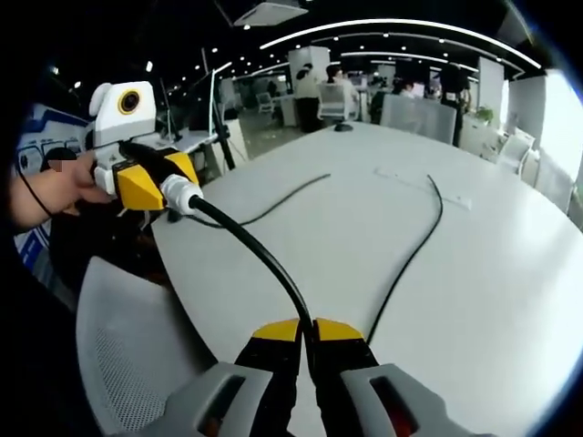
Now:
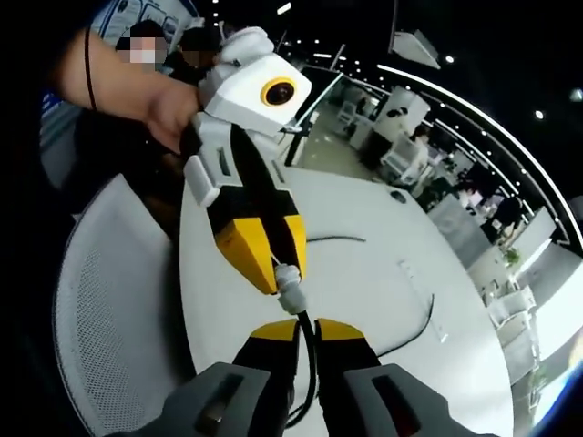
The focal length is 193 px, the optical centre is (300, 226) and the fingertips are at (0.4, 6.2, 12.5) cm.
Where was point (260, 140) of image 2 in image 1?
[141, 139]
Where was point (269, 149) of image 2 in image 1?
[150, 139]
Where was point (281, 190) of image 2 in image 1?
[160, 149]
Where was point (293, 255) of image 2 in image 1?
[177, 171]
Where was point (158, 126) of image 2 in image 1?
[84, 188]
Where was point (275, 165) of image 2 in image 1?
[158, 142]
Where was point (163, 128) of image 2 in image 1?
[86, 186]
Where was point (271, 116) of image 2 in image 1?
[135, 119]
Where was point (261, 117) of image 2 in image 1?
[130, 124]
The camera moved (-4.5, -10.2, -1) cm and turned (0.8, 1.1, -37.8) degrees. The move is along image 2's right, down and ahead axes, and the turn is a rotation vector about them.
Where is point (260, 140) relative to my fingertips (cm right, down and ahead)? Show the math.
In image 1: (141, 139)
Lens distortion: too large to triangulate
Depth by eye ≈ 15.8 cm
Right of the camera ≈ -3.6 cm
Down from the camera ≈ -7.7 cm
From the fingertips = (right, down, depth) - fingertips = (-3.6, -7.7, 15.8) - (0.4, 6.2, 12.5) = (-4.0, -13.9, 3.3) cm
If I closed now, would that point be between the fingertips? no
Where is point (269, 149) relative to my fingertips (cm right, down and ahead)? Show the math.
In image 1: (150, 139)
Lens distortion: too large to triangulate
Depth by eye ≈ 16.2 cm
Right of the camera ≈ -2.8 cm
Down from the camera ≈ -6.9 cm
From the fingertips = (right, down, depth) - fingertips = (-2.8, -6.9, 16.2) - (0.4, 6.2, 12.5) = (-3.2, -13.1, 3.7) cm
If I closed now, would that point be between the fingertips? no
